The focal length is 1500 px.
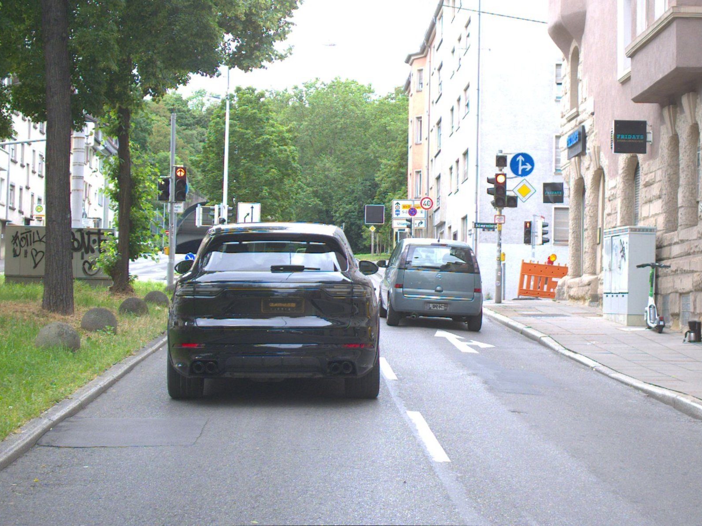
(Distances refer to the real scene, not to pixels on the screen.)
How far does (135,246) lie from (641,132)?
10140 millimetres

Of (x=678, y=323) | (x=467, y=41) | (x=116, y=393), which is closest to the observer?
(x=116, y=393)

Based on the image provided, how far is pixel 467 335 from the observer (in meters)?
24.6

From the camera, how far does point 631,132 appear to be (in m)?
28.3

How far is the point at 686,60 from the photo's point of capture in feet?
80.3

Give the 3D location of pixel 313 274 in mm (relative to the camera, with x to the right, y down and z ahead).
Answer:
(-328, 102, 13176)

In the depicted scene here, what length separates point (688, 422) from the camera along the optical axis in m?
14.7

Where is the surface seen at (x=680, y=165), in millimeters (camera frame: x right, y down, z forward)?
(5951, -1741, 27173)

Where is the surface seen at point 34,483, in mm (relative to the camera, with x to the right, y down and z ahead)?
(-1962, 1361, 9313)

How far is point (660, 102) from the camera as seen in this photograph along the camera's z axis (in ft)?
90.0

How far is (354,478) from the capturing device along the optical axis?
31.3ft

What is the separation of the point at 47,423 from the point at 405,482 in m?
3.37

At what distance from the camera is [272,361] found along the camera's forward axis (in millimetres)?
13050

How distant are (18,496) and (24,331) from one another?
10.2 metres

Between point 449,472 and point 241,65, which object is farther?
point 241,65

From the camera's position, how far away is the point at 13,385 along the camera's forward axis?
516 inches

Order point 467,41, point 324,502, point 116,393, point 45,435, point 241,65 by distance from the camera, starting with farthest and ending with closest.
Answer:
point 467,41 → point 241,65 → point 116,393 → point 45,435 → point 324,502

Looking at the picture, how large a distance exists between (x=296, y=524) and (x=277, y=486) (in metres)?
1.18

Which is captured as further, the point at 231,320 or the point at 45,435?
the point at 231,320

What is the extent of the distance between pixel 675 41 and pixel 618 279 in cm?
533

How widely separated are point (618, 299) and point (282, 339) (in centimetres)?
1649

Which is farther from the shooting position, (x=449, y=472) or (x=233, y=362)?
(x=233, y=362)

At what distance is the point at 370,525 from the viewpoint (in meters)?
8.02
